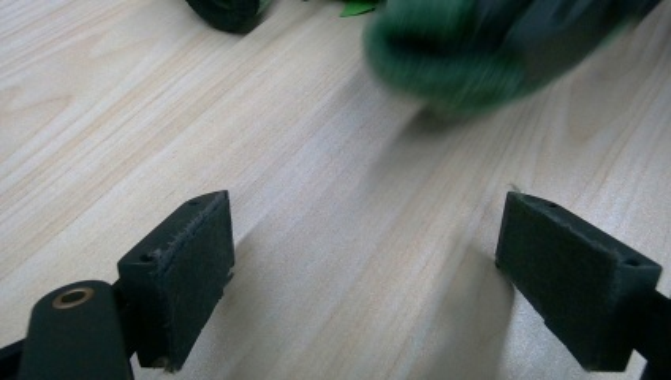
The estimated depth of the point at (48, 72) from the camera is 14 cm.
The 3D distance between the point at (209, 41) and the point at (580, 67) comes to 16 cm.
In the depth comparison of the point at (586, 217) and the point at (580, 67), the closer one is the point at (586, 217).
A straight line from the point at (48, 72) to the point at (586, 217) would be 21 cm long.
In this photo, of the point at (209, 41) and the point at (37, 152), the more distant one is the point at (209, 41).
The depth of the point at (29, 94) is 13 cm.
The point at (591, 135) has a depth from the camera of 13 cm.
The 3D distance between the point at (29, 94) and the point at (591, 135) comes to 22 cm.
